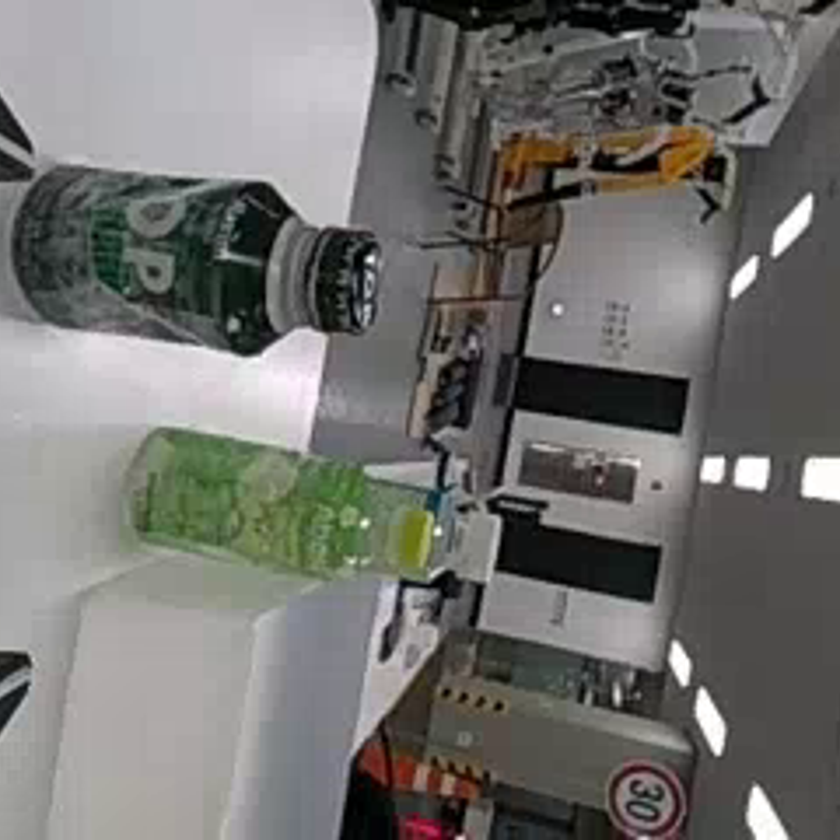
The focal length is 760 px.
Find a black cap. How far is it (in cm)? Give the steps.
Position in the image: (344, 264)
Edges: (339, 329), (347, 231)
Size in pixels = sqrt((347 - 339)^2 + (329 - 231)^2) = 98 px
True size ≈ 3.4 cm
Depth = focal length * true size / size in pixels = 760 * 3.4 / 98 = 26.4 cm
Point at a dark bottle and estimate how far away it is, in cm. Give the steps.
Position in the image: (183, 260)
Edges: (16, 235), (373, 286)
Size in pixels = sqrt((373 - 16)^2 + (286 - 235)^2) = 361 px
True size ≈ 13.1 cm
Depth = focal length * true size / size in pixels = 760 * 13.1 / 361 = 27.6 cm
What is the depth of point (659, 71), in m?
3.622
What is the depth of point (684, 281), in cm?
673.6
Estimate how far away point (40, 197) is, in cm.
27.5
